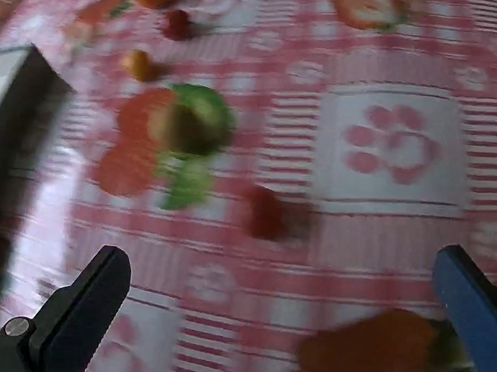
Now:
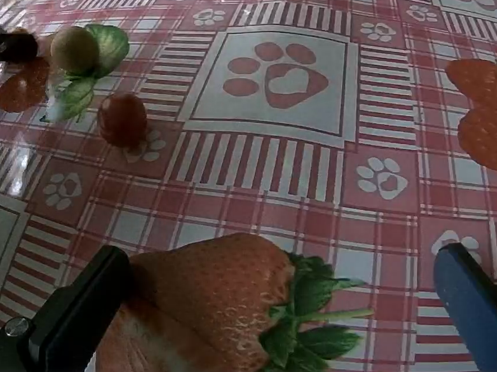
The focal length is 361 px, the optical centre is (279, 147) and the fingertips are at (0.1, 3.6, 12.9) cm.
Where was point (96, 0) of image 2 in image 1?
[169, 50]
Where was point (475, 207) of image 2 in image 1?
out of view
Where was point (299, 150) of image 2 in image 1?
[427, 225]
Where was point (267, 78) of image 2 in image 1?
[385, 150]
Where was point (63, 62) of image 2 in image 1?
[169, 144]
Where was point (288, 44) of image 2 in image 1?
[395, 106]
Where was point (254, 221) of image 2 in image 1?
[400, 297]
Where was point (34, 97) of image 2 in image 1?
[142, 178]
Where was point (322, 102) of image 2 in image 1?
[439, 172]
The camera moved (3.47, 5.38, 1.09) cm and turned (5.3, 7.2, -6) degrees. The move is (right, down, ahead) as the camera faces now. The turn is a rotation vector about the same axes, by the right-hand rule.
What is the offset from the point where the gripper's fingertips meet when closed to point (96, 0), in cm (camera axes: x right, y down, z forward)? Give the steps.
In image 1: (169, 50)
Lens distortion: too large to triangulate
Depth by eye ≈ 22.8 cm
Right of the camera ≈ -13.7 cm
Down from the camera ≈ -11.0 cm
From the fingertips = (right, down, depth) − fingertips = (-13.7, -11.0, 22.8) − (0.1, 3.6, 12.9) = (-13.8, -14.6, 9.9) cm
Between the fingers? no
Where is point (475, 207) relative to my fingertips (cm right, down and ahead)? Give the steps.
In image 1: out of view, so can't triangulate
Depth by eye ≈ 12.5 cm
Right of the camera ≈ 7.6 cm
Down from the camera ≈ 2.3 cm
From the fingertips = (right, down, depth) − fingertips = (7.6, 2.3, 12.5) − (0.1, 3.6, 12.9) = (7.5, -1.3, -0.4) cm
Between the fingers? no
